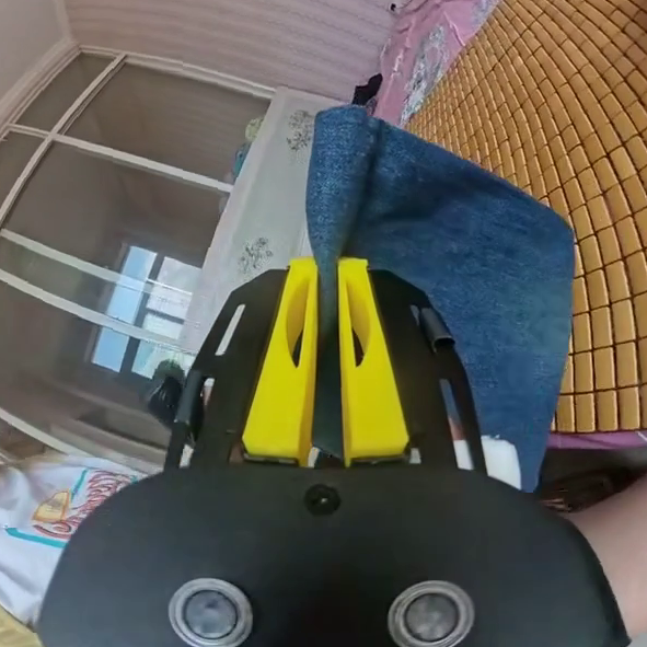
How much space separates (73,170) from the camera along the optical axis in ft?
4.202

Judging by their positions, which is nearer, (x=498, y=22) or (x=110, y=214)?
(x=498, y=22)

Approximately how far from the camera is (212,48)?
136.8 cm

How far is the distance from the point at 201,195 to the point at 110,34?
1.551 metres

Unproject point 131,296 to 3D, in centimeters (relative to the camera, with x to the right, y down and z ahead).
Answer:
(-94.7, -9.8, 135.1)

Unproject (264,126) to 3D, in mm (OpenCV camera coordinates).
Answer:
(-368, -1162, 1561)

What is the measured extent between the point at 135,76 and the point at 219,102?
70.7cm

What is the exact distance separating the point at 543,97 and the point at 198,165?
169.9 centimetres

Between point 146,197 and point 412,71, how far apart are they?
1446mm

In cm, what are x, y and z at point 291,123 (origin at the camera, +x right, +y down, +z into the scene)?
(-20.3, -120.6, 159.5)

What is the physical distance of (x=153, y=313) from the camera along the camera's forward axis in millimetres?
1376

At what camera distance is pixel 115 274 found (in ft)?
4.364

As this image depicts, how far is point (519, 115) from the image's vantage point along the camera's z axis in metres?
0.321

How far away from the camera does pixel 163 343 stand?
1.378 m

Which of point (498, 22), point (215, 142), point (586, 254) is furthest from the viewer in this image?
point (215, 142)

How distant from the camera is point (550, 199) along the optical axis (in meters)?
0.273

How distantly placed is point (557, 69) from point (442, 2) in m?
0.753

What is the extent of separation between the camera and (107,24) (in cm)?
109.1

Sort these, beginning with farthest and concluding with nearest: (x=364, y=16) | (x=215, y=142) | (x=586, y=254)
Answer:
(x=215, y=142)
(x=364, y=16)
(x=586, y=254)

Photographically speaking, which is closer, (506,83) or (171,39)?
(506,83)

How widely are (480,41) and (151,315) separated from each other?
162.2cm

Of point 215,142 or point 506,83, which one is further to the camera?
point 215,142

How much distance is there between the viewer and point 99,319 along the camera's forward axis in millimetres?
1281
